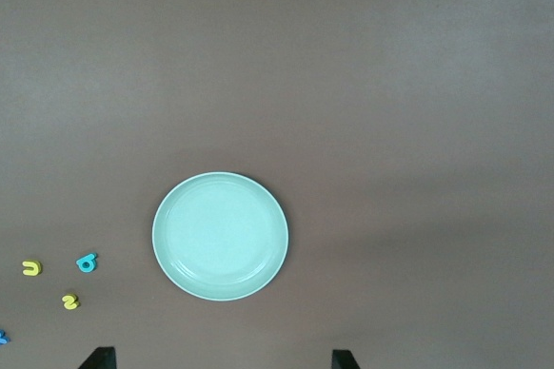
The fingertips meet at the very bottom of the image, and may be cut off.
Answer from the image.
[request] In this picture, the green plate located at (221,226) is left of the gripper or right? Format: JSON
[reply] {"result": "left"}
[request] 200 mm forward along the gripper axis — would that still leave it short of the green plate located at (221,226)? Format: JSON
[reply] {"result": true}
